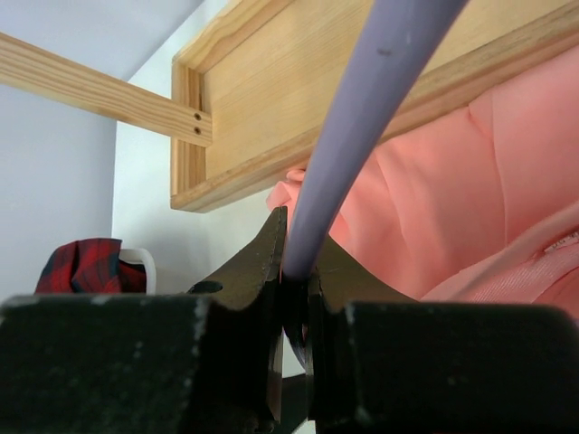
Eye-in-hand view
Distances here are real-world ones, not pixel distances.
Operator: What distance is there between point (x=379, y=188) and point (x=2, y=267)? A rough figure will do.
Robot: ~690 mm
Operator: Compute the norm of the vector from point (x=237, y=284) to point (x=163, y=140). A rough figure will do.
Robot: ~611 mm
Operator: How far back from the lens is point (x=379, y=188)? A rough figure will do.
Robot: ~320 mm
